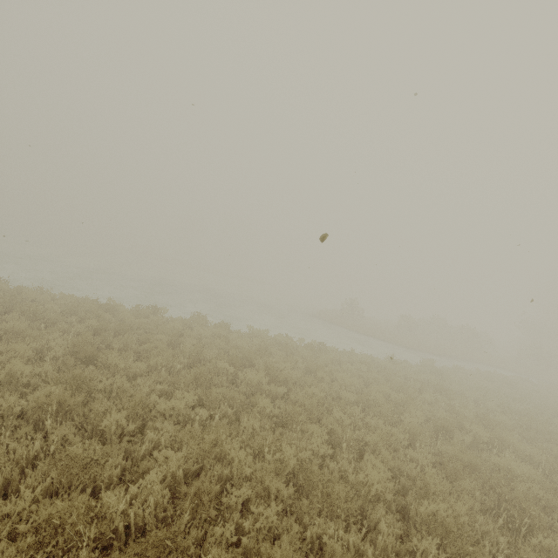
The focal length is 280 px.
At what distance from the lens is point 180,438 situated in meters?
4.90

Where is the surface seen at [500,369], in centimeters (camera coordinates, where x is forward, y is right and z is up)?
(2522, 1998, -816)

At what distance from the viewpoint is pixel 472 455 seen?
696 centimetres

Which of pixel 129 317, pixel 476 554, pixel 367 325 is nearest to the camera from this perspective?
pixel 476 554

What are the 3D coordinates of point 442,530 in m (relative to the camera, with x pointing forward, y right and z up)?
(4.33, 2.54, -3.91)

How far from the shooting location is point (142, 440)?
5027mm

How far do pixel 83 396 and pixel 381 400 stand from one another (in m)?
7.71

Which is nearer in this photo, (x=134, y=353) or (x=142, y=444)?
(x=142, y=444)

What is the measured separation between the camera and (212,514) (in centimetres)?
357

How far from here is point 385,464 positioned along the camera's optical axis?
5668 millimetres

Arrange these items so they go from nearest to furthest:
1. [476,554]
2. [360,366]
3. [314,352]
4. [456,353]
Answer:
[476,554]
[360,366]
[314,352]
[456,353]

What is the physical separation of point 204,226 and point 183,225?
5816mm

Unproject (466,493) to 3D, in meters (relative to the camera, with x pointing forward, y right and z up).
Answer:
(5.08, 3.40, -3.90)

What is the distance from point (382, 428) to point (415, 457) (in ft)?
3.81

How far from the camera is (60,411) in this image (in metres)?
4.79

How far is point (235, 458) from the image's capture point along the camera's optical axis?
4.26 m

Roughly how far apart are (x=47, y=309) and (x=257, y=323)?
11.9 metres

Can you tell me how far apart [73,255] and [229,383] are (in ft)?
113

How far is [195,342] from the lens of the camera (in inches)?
404

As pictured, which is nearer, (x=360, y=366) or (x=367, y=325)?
(x=360, y=366)

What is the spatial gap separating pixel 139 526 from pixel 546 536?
613 centimetres

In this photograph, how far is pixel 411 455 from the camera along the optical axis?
251 inches
